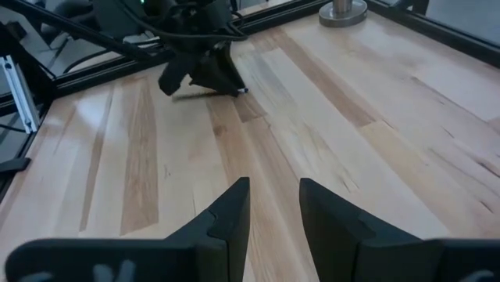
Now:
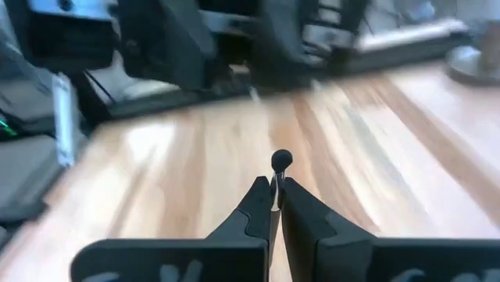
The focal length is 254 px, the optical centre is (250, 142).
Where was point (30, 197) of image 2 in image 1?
[7, 159]
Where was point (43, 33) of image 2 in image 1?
moved
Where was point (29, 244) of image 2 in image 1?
[26, 184]
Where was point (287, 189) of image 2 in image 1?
on the gripper
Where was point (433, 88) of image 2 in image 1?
[309, 32]
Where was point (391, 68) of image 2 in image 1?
[284, 21]
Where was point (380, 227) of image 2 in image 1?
[270, 114]
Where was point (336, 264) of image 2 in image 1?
on the gripper
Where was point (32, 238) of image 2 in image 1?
[26, 180]
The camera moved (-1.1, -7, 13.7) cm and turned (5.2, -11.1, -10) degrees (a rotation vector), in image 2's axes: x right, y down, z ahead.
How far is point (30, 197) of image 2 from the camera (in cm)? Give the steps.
Same point in image 1: (7, 159)
Lens distortion: small
Corrected for the turn = (7, 159) rotated by (-5.2, 11.1, 10) degrees = (86, 145)
Parallax in x = 86 - 30 = 56 px
Pixels from centre = 86 - 250 = -164 px
Depth = (focal length · move right - pixels from centre · move ahead) / parallax = (254 · (-1.1) - (-164) · 13.7) / 56 = (-279.4 - (-2246.8)) / 56 = 1967.4 / 56 = 35.1 cm
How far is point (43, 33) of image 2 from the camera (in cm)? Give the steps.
Same point in image 1: it moved, so can't triangulate
Estimated depth ≈ 12.5 cm
